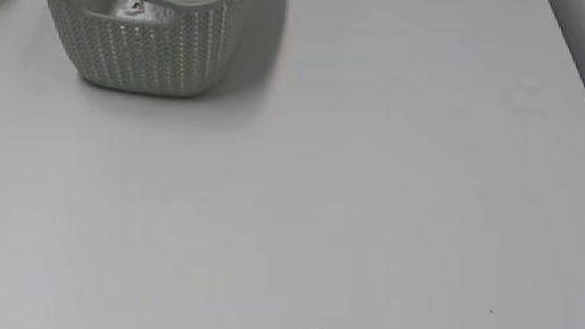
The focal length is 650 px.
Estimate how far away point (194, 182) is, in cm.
45.8
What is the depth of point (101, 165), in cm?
46.9
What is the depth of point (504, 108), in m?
0.503
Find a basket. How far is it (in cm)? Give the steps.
Position in the image: (150, 24)
Endpoints: (56, 25), (243, 25)
Apparent span = 243 − 56 = 187 px
Physical span ≈ 13.8 cm
Depth = focal length × physical span ÷ apparent span = 650 × 13.8 ÷ 187 = 48.0 cm
